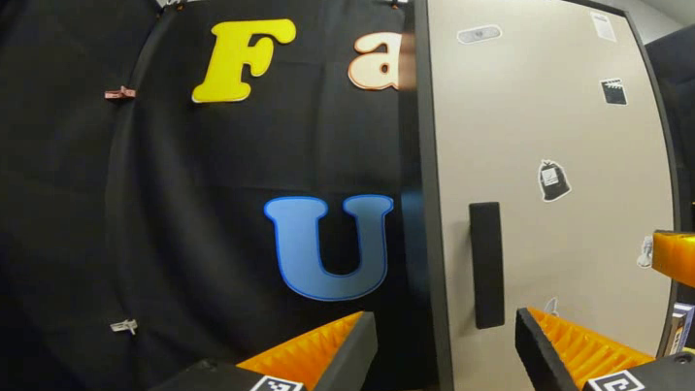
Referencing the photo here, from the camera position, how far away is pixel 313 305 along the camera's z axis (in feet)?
2.56

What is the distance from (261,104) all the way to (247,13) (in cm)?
41.7

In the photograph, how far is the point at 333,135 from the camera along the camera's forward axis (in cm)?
82.3

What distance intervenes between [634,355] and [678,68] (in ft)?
4.40

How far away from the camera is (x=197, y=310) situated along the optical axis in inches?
30.59

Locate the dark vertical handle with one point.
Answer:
(486,265)

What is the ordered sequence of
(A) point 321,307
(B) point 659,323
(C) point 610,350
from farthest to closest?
1. (A) point 321,307
2. (B) point 659,323
3. (C) point 610,350

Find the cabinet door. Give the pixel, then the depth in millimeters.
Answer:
[545, 202], 301 millimeters

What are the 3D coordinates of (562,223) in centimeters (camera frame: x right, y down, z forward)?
(24.4, 4.4, 29.6)

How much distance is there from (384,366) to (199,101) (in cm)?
100.5

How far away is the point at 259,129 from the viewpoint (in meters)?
0.82

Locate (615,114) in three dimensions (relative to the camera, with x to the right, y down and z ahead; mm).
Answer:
(347, -117, 282)

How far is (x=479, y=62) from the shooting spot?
0.32m

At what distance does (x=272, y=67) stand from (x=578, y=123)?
819 millimetres

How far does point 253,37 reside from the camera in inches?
33.24

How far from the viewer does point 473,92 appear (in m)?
0.32

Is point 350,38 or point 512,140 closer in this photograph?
point 512,140

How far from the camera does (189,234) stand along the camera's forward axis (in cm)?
78.8

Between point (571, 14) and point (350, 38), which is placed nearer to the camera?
point (571, 14)
